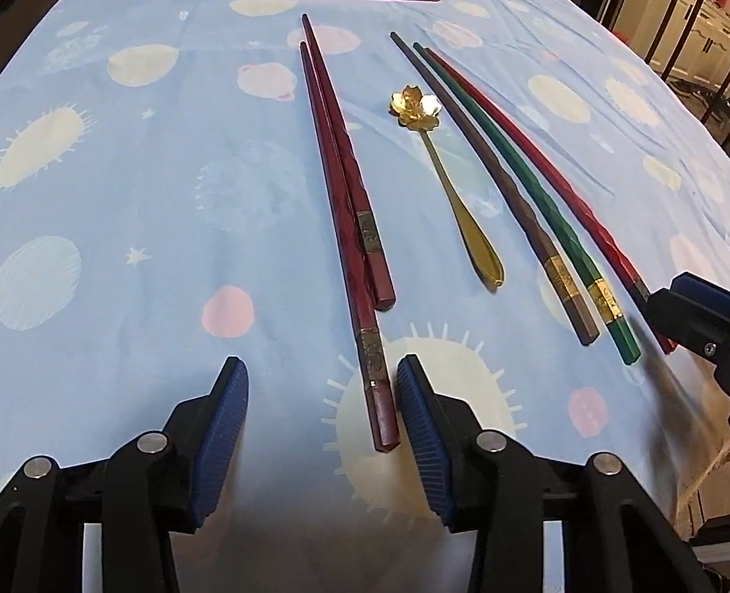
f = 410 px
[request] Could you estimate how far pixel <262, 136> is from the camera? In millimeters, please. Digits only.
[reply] 178
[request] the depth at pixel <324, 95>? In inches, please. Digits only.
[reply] 7.8
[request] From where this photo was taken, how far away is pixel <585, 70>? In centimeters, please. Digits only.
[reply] 28.2
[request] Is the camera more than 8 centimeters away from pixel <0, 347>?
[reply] Yes
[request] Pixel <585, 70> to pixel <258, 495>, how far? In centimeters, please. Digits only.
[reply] 38.6
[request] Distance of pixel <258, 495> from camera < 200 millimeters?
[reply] Yes
